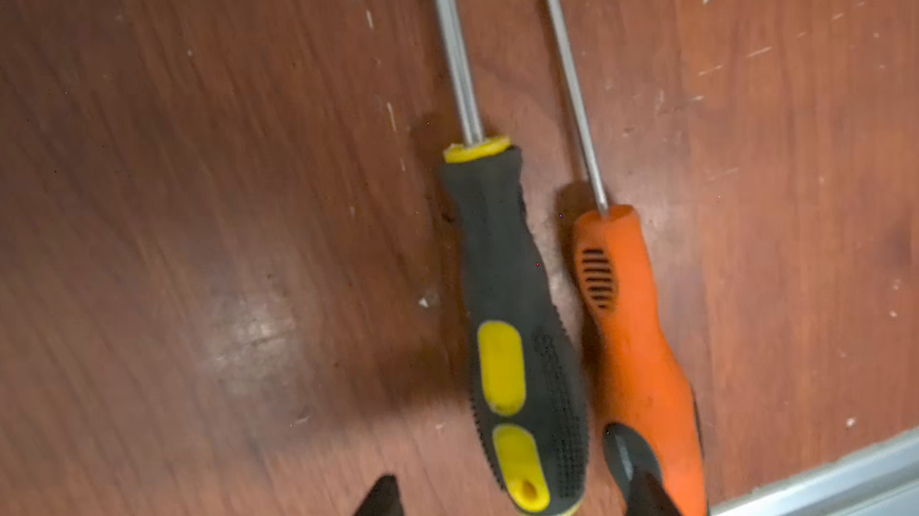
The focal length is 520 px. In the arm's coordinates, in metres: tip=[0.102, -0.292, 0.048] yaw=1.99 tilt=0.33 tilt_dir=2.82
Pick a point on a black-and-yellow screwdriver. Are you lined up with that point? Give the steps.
Black-and-yellow screwdriver: at (527, 391)
Spot straight below the gripper: (494, 428)
Offset right in the image: about 0.007 m
Offset up in the image: about 0.009 m
Image right, in the arm's axes = (cos(yaw), sin(yaw)) = (cos(1.99), sin(1.99)) = (-0.407, 0.913)
Image up, in the arm's axes = (-sin(yaw), cos(yaw)) = (-0.913, -0.407)
Move = offset right * image right + offset up * image up = 0.007 * (-0.407, 0.913) + 0.009 * (-0.913, -0.407) = (-0.011, 0.003) m
Goal = tip + move = (0.102, -0.292) + (-0.011, 0.003) = (0.091, -0.289) m
Distance to move = sqrt((-0.011)^2 + 0.003^2) = 0.011 m
Lined up (within 0.02 m)? 0.011 < 0.02, so yes
